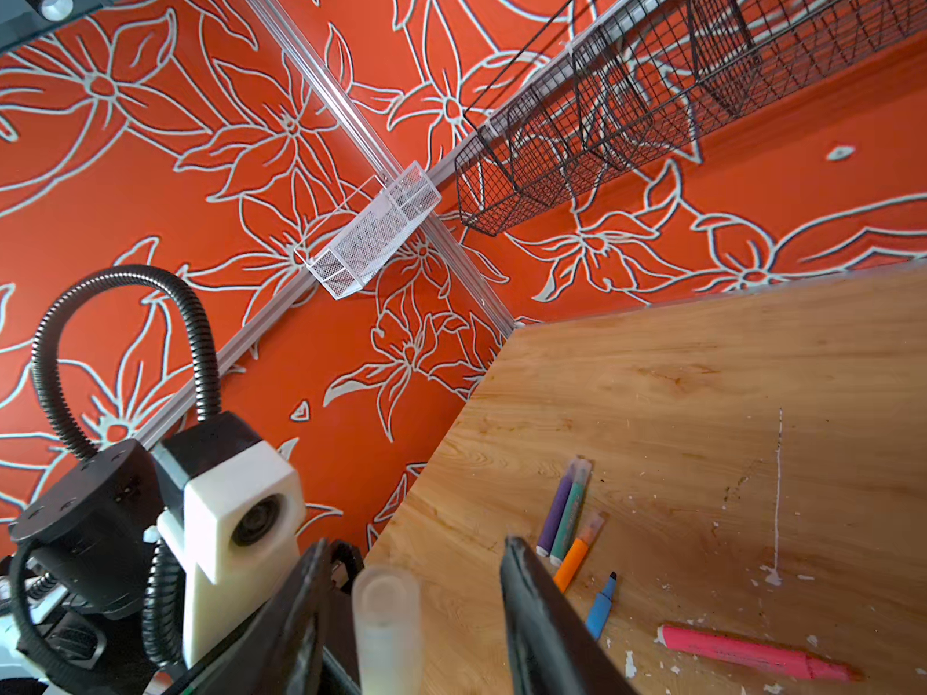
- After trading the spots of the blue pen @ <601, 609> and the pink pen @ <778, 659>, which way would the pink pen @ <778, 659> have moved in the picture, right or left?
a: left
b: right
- a
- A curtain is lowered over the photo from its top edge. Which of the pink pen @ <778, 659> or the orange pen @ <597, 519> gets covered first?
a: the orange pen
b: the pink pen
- a
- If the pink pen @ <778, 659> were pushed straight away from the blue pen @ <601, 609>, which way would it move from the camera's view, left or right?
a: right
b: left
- a
